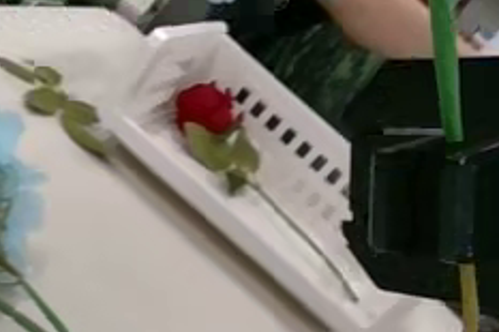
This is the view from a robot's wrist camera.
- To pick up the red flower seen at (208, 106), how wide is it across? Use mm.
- 66 millimeters.
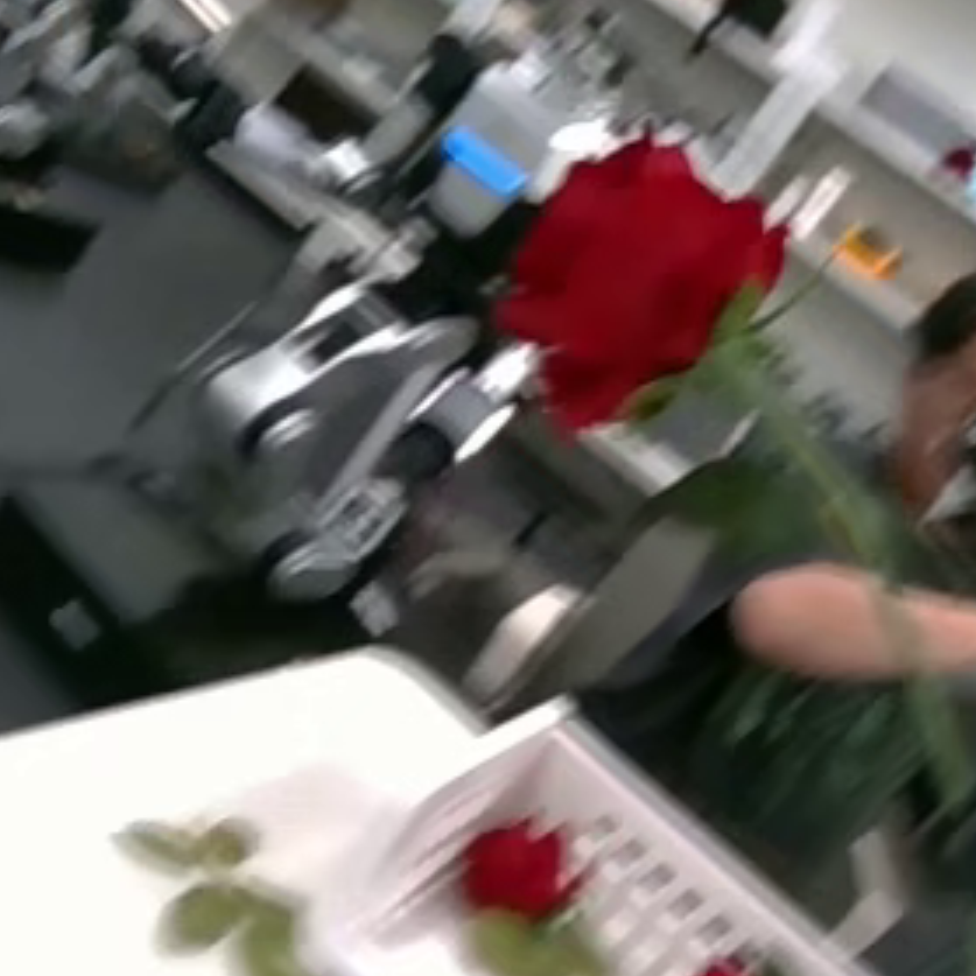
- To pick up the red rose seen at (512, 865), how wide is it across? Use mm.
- 53 millimeters.
